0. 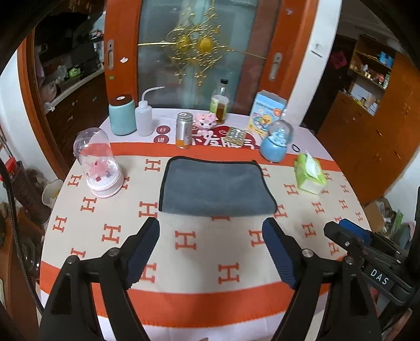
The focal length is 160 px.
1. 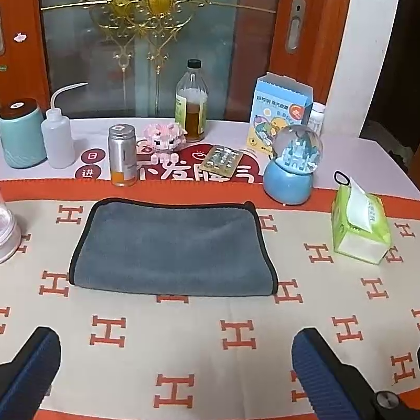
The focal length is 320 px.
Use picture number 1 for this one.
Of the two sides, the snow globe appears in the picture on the right.
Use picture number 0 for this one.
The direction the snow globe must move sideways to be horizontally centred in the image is right.
